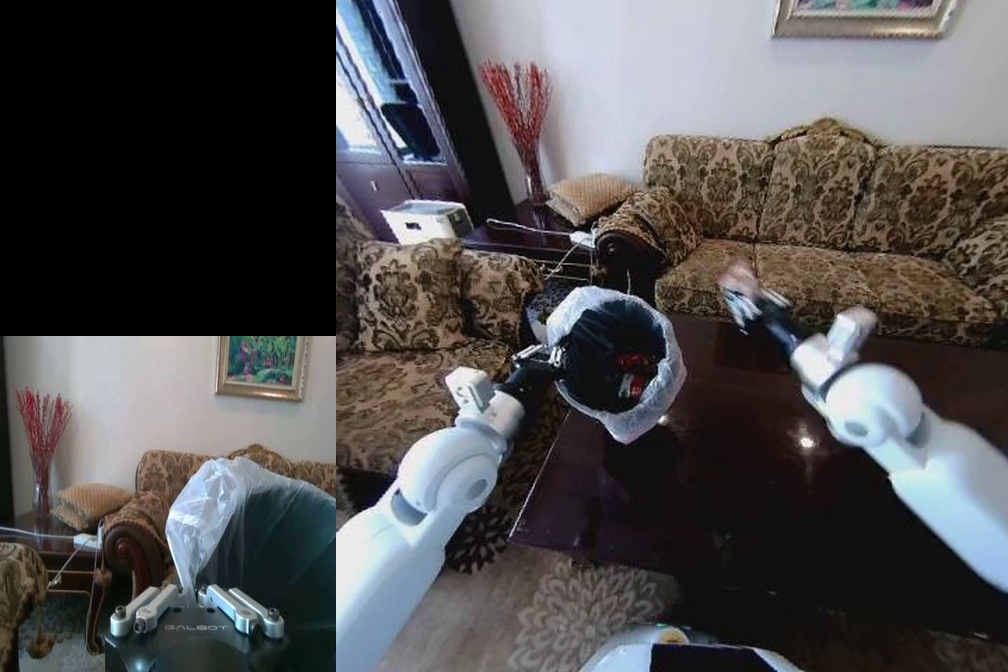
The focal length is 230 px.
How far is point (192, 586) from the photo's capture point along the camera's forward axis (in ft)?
0.57

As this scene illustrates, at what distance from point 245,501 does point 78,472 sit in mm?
2081

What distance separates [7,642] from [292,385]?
7.802 feet

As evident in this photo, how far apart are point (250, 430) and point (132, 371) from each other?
3.727 feet

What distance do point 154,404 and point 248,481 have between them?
1.94 metres

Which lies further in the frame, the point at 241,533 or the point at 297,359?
the point at 297,359

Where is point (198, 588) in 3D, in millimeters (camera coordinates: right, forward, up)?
(24, 177, -50)

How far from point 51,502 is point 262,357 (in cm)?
206.3

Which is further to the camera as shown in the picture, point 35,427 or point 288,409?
point 288,409

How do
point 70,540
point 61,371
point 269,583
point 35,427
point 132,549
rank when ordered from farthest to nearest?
point 61,371 > point 35,427 > point 70,540 > point 132,549 > point 269,583

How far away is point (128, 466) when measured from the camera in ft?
6.85

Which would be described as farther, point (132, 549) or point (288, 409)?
point (288, 409)

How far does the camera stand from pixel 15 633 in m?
0.70

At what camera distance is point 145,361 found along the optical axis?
199.8cm

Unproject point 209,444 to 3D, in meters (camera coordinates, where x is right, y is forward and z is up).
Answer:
(0.383, 2.085, 0.410)

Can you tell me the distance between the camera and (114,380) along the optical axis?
6.592 ft

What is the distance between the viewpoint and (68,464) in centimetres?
208.0

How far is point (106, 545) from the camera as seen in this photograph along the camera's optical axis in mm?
1233

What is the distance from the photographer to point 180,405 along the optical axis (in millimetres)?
2042

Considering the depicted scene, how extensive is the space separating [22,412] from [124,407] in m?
0.78

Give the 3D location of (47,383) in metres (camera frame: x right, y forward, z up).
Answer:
(-1.038, 2.005, 0.780)

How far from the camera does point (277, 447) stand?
2.10m

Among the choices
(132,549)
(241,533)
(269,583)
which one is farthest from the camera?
(132,549)
